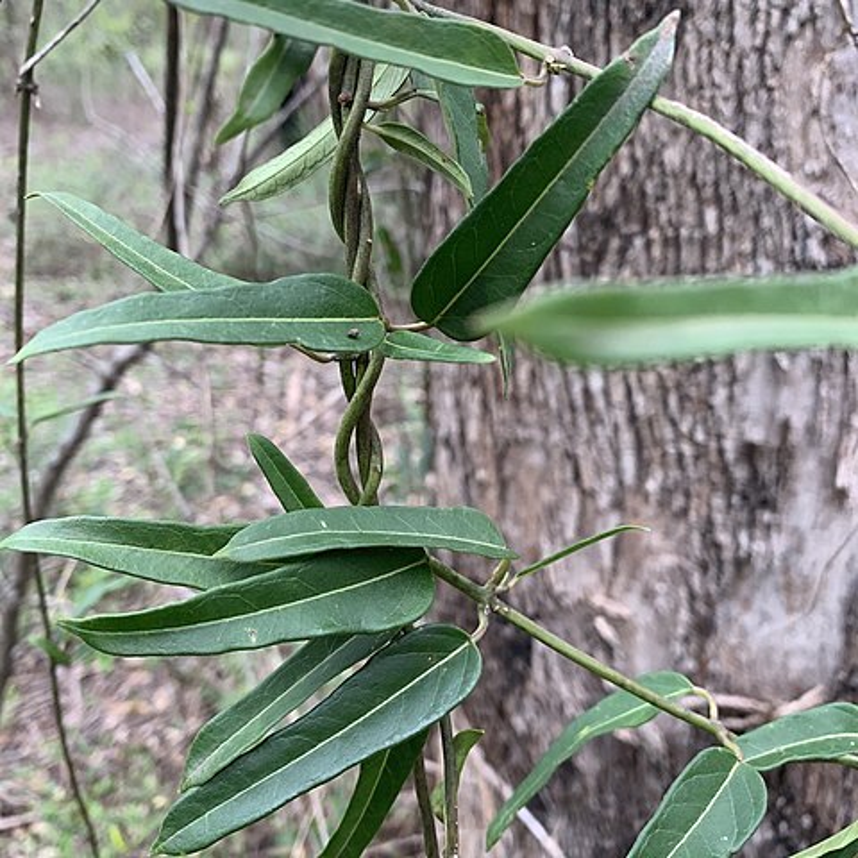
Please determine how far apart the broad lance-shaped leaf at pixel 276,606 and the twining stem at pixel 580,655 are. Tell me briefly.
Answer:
Approximately 8.4 centimeters.
